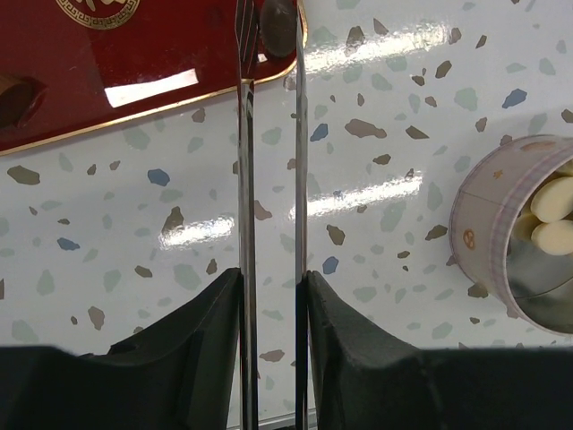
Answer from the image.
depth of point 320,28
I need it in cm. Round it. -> around 23 cm
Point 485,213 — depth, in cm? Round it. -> around 24 cm
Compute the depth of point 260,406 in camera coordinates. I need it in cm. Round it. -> around 31 cm
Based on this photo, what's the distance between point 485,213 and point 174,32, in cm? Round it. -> around 24 cm
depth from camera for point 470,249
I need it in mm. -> around 256 mm
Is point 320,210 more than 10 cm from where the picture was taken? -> yes
